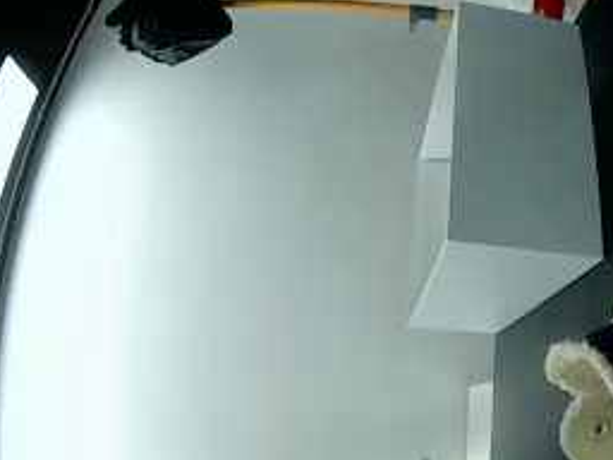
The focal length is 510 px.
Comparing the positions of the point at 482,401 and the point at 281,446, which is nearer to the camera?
the point at 482,401

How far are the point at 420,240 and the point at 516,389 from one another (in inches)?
11.49

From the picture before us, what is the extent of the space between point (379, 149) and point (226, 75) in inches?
29.46

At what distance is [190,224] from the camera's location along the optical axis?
1844mm

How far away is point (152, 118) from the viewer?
6.689 ft

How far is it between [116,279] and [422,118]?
1.289 metres

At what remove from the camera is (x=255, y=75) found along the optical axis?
2045 mm

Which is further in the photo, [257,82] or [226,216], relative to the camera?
[257,82]

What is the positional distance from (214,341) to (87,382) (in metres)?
0.548

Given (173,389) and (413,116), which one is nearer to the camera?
(173,389)

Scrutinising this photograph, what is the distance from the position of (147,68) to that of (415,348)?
1.676m

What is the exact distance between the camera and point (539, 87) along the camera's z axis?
17.72 inches

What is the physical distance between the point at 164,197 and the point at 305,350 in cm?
80.5

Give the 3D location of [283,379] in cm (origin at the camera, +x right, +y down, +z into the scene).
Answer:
(-8.5, 48.2, 161.3)

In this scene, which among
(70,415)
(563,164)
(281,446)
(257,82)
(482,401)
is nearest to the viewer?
(563,164)

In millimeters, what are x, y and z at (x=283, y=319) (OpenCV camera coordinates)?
(-79, 295, 1679)

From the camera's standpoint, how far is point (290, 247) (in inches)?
69.38

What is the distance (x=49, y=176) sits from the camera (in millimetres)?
2034

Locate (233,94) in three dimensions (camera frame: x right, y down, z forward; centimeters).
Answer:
(-32.0, -55.6, 202.3)

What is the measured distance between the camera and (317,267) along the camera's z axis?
1726mm

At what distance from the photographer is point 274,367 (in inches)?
64.16

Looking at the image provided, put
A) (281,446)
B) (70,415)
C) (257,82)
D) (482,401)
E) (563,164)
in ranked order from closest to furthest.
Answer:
(563,164) < (482,401) < (281,446) < (70,415) < (257,82)

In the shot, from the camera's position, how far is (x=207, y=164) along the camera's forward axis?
192.1 centimetres
